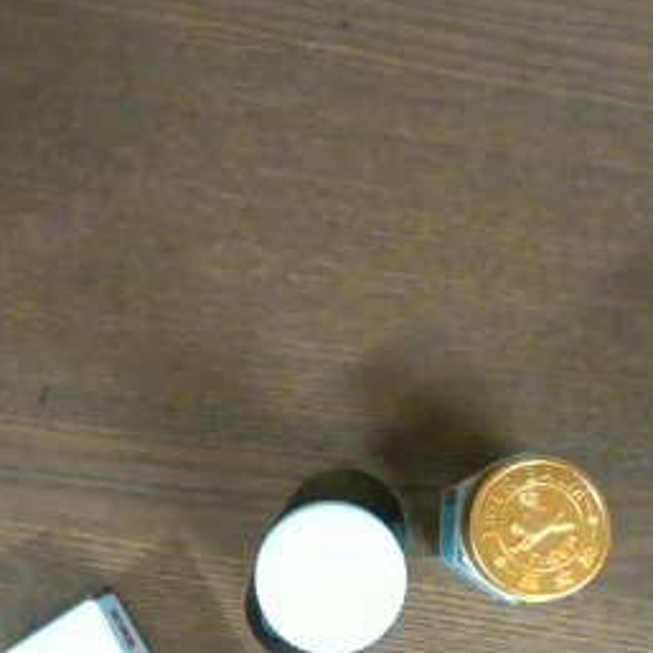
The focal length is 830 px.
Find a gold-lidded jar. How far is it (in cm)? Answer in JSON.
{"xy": [522, 514], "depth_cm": 22.1}
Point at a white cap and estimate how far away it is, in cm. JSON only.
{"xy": [331, 560], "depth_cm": 16.2}
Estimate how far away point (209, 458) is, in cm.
27.5
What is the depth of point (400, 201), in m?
0.286
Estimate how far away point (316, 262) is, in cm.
28.3
